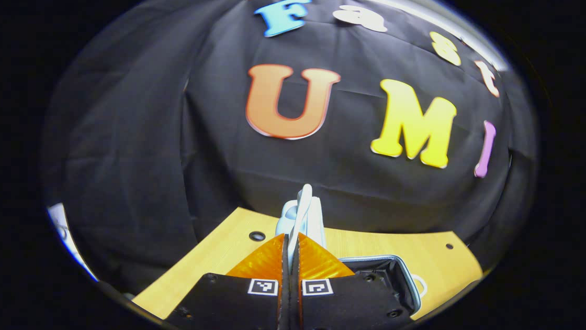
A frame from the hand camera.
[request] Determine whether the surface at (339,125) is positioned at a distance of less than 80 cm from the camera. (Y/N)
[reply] Y
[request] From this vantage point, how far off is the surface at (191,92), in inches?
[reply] Roughly 20.1 in from the viewpoint.
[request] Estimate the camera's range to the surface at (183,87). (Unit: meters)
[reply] It's about 0.498 m away.
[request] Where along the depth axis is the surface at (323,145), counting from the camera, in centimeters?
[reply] The depth is 51.0 cm.
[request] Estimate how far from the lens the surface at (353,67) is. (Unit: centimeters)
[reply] Around 44.7 cm.
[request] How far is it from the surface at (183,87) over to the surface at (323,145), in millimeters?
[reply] Just about 603 mm.
